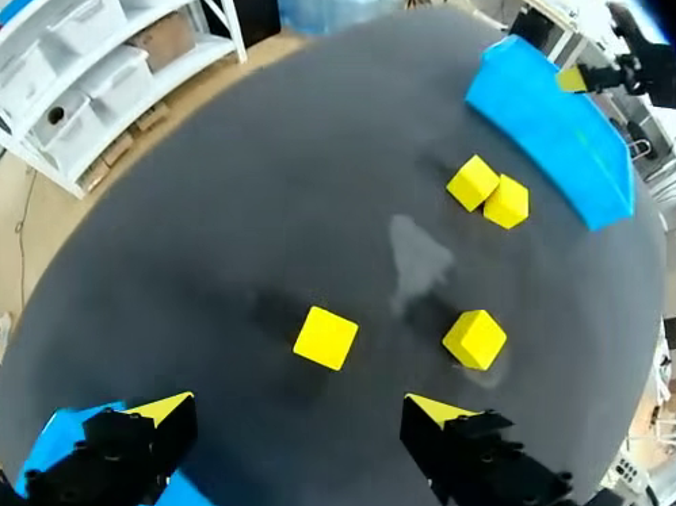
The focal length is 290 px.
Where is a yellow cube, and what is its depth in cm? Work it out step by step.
Position in the image: (325, 338)
Endpoints: (315, 362), (336, 315)
Span in pixels = sqrt((336 - 315)**2 + (362 - 315)**2) = 51 px
Physical span ~ 3.0 cm
Distance from the camera = focal length * physical span / span in pixels = 290 * 3.0 / 51 = 17.1 cm
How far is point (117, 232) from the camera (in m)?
0.214
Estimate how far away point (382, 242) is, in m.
0.203
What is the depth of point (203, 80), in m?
1.138
